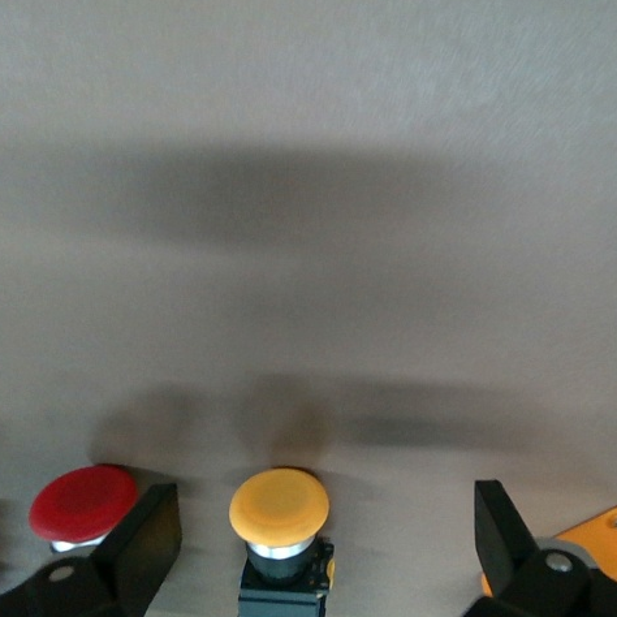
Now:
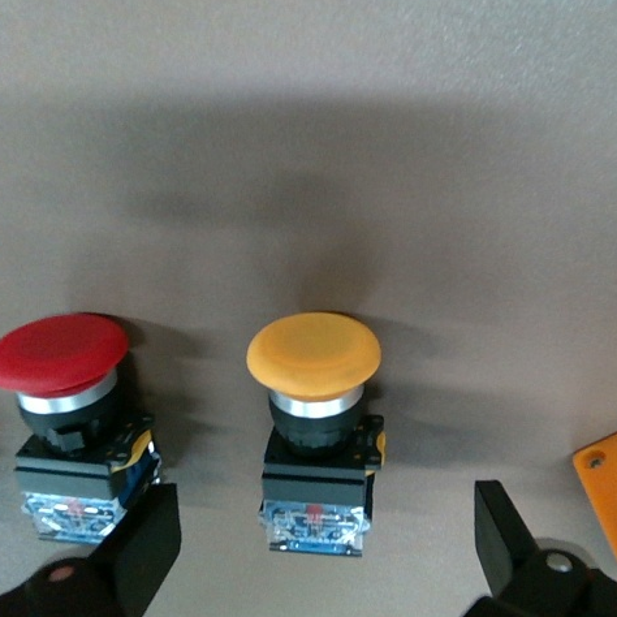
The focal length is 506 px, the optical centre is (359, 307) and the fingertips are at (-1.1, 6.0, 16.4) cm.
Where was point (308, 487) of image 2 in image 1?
[274, 607]
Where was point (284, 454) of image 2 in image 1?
[255, 581]
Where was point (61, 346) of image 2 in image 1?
[87, 500]
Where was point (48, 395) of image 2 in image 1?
[76, 541]
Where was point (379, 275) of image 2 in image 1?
[329, 442]
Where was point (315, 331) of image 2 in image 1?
[280, 489]
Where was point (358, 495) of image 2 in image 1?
[312, 613]
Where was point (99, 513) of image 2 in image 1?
out of view
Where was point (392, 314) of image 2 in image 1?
[340, 469]
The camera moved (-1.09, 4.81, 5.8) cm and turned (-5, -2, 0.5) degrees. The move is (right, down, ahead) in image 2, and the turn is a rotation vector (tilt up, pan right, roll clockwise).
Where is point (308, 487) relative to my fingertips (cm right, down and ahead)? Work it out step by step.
In image 1: (274, 607)
Lens distortion: small
With the camera's turn undone = (274, 607) rotated by (5, 2, -0.5) degrees = (298, 549)
Disparity in y = 549 - 487 = 62 px
Pixels from centre = 549 - 307 = 242 px
Depth = (focal length · move down - pixels from centre · move ahead) / disparity = (506 · 4.81 - 242 · 5.8) / 62 = (2433.86 - 1403.6) / 62 = 1030.26 / 62 = 16.6 cm
Right of the camera = (x - centre x) · depth / focal length = (308 - 359) · 16.6 / 506 = -1.7 cm
Down from the camera = (y - centre y) · depth / focal length = (487 - 307) · 16.6 / 506 = 5.9 cm
Offset = (right, down, depth) - fingertips = (-1.7, 5.9, 16.6) - (-1.1, 6.0, 16.4) = (-0.6, -0.1, 0.2) cm
Would the fingertips close on that exact spot? yes
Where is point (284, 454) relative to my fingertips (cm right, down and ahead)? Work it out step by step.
In image 1: (255, 581)
Lens distortion: small
With the camera's turn undone = (255, 581) rotated by (5, 2, -0.5) degrees = (279, 526)
Disparity in y = 526 - 454 = 72 px
Pixels from centre = 526 - 307 = 219 px
Depth = (focal length · move down - pixels from centre · move ahead) / disparity = (506 · 4.81 - 219 · 5.8) / 72 = (2433.86 - 1270.2) / 72 = 1163.66 / 72 = 16.2 cm
Right of the camera = (x - centre x) · depth / focal length = (284 - 359) · 16.2 / 506 = -2.4 cm
Down from the camera = (y - centre y) · depth / focal length = (454 - 307) · 16.2 / 506 = 4.7 cm
Offset = (right, down, depth) - fingertips = (-2.4, 4.7, 16.2) - (-1.1, 6.0, 16.4) = (-1.3, -1.3, -0.2) cm
Would the fingertips close on that exact spot? maybe
